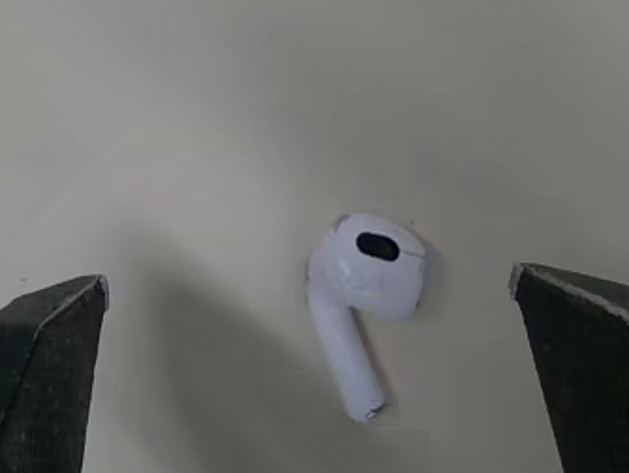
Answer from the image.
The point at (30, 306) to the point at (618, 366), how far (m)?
0.064 m

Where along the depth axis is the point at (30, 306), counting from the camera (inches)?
3.2 in

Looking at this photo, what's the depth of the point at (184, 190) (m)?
0.116 m

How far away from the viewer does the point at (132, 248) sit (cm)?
11.5 cm

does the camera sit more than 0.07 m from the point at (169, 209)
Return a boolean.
true

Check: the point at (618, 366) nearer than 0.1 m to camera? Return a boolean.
true

